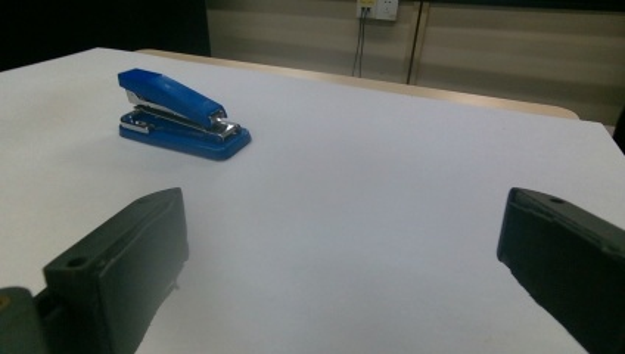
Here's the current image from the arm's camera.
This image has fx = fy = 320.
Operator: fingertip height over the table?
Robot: approximately 8.2 cm
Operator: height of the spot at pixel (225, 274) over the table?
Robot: approximately 0.0 cm
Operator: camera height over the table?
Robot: approximately 15.2 cm
